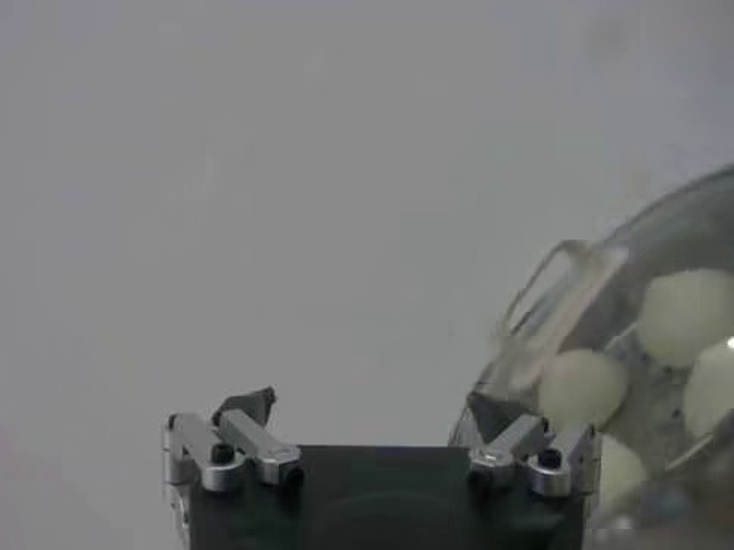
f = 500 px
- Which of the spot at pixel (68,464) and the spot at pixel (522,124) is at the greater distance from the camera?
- The spot at pixel (522,124).
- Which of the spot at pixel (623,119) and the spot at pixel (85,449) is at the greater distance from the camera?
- The spot at pixel (623,119).
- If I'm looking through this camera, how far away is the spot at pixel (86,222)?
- Roughly 645 millimeters.
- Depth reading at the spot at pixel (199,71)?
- Roughly 679 millimeters.
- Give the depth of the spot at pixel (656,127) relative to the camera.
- Roughly 723 millimeters.
